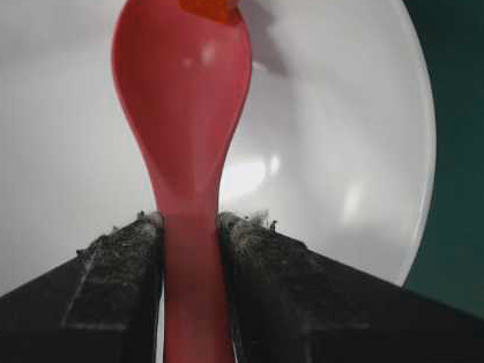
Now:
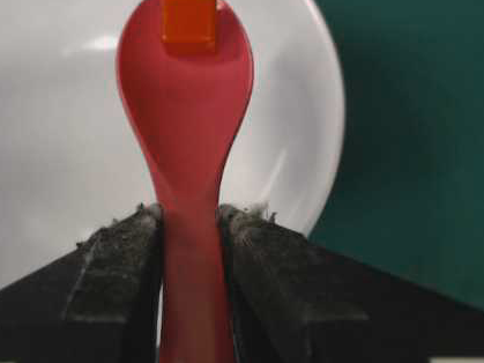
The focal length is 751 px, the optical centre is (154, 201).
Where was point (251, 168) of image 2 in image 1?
[297, 192]
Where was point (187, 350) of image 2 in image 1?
moved
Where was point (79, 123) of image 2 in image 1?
[97, 104]
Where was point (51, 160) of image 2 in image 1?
[65, 150]
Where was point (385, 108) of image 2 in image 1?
[474, 89]
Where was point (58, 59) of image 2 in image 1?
[70, 27]
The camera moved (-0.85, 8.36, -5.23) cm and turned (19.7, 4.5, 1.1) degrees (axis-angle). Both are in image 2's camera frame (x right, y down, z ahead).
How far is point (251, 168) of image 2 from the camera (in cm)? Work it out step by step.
In image 1: (297, 192)
Lens distortion: small
Without the rotation = (297, 192) rotated by (-19.7, -4.5, -1.1) degrees = (245, 456)
Disparity in y = 456 - 168 = 288 px
Pixels from centre = 456 - 201 = 255 px
Depth = (focal length * move down - pixels from centre * move ahead) / disparity = (751 * 8.36 - 255 * (-5.23)) / 288 = (6278.36 - (-1333.65)) / 288 = 7612.01 / 288 = 26.4 cm
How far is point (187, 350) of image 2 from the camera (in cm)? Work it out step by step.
In image 1: it moved, so can't triangulate
Depth by eye ~ 14.9 cm
